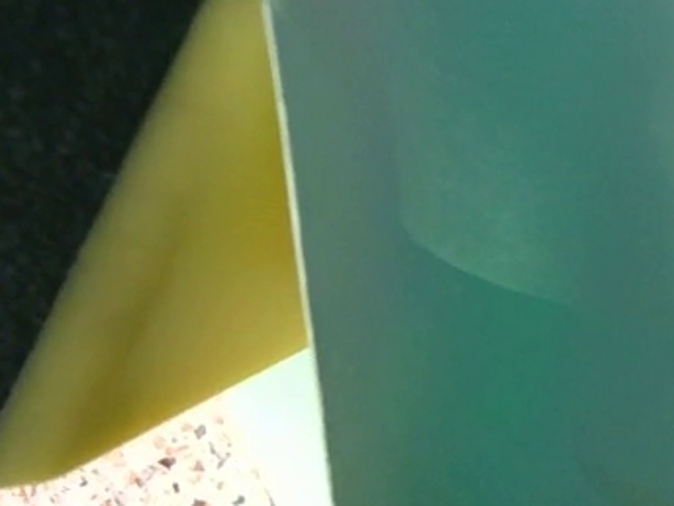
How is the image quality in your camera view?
It is soft and rather blurry, with a very bright, washed-out area at the bottom left.
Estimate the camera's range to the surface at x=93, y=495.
The depth is 13.8 centimeters.
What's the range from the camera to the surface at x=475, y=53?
Maybe 9.4 centimeters.
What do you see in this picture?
A large smooth green surface fills the right side, with a yellow shape beside it, a dark area at the upper left, and a bright white patch and speckled surface at the bottom left.
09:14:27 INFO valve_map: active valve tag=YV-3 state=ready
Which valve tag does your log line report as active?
The active valve tag is YV-3.
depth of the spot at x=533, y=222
Its depth is about 9.1 centimeters.
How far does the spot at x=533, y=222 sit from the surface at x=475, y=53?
Around 2.2 centimeters.
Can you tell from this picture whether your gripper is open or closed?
No, it can't be told
